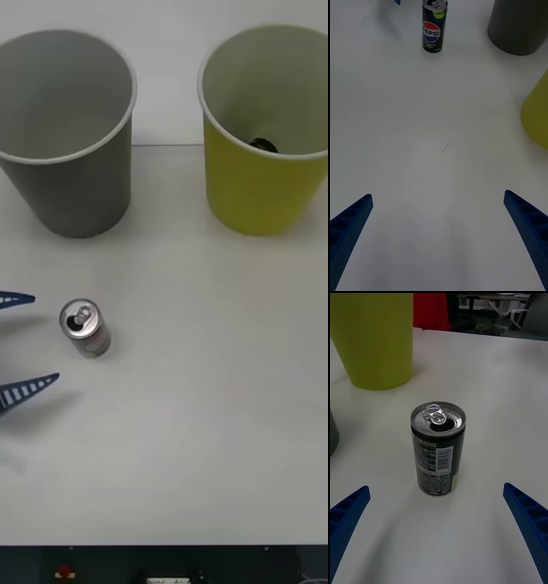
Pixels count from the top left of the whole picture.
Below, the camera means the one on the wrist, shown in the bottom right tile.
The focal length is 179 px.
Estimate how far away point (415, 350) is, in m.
0.614
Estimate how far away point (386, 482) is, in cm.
23.9
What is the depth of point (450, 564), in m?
0.173
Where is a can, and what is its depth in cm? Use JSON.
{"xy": [438, 447], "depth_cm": 16.1}
